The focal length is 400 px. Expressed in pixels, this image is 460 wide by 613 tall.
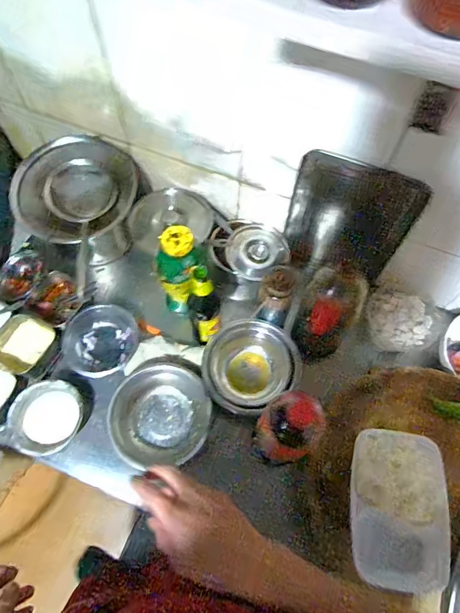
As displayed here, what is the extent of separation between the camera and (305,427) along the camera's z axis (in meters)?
0.56

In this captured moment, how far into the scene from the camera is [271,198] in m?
0.89

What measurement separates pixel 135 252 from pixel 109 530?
110.6 centimetres

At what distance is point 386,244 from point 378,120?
25.3cm

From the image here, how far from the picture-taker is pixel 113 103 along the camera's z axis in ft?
2.59

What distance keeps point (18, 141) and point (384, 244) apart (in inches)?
35.04

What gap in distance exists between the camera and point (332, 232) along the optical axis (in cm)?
89.1

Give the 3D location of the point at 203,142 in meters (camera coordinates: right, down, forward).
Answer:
(-0.050, -0.311, 0.762)

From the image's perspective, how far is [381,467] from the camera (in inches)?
25.19

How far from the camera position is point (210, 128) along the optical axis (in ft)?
2.42

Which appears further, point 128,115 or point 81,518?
point 81,518

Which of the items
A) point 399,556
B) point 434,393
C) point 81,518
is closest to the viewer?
point 399,556

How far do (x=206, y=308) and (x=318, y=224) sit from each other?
13.57 inches

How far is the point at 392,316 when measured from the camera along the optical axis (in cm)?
83.4

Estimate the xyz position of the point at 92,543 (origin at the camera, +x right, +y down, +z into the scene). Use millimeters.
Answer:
(-493, 847, 1478)

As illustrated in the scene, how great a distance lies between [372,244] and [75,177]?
2.110 feet

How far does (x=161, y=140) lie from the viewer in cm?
77.5

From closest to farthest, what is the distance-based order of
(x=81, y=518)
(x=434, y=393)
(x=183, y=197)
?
(x=434, y=393)
(x=183, y=197)
(x=81, y=518)

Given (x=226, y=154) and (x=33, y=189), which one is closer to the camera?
(x=226, y=154)

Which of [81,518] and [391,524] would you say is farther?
[81,518]

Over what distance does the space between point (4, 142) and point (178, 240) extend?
2.155 feet

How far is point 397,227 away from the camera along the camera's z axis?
742mm

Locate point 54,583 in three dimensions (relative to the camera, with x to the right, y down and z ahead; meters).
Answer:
(-0.584, 0.923, 1.382)
